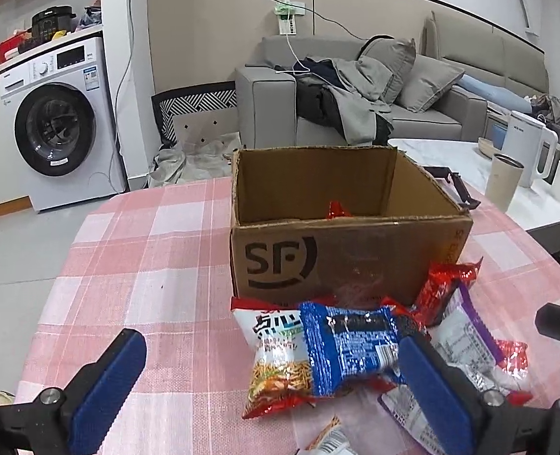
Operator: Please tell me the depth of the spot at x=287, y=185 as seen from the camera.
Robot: About 41.8 centimeters.
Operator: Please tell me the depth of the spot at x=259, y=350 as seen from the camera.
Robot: About 23.5 centimeters.
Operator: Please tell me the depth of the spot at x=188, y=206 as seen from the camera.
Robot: About 53.4 centimeters.
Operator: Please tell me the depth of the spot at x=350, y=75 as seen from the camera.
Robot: About 170.1 centimeters.
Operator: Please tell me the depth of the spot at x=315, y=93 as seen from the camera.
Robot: About 148.1 centimeters.
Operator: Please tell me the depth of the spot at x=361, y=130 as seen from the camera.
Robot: About 149.3 centimeters.
